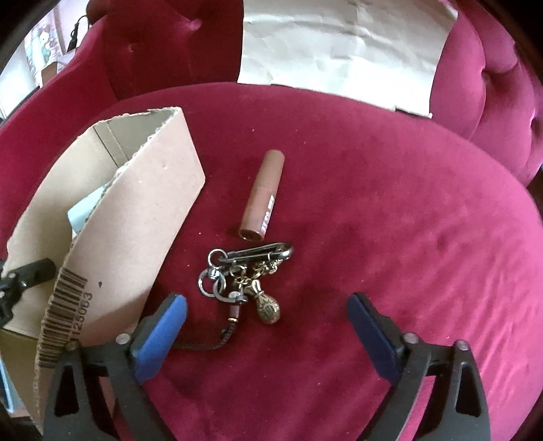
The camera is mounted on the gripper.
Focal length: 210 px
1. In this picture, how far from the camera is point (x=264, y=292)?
around 118 mm
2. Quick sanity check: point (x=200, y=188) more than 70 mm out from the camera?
yes
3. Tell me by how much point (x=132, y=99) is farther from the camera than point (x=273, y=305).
around 201 mm
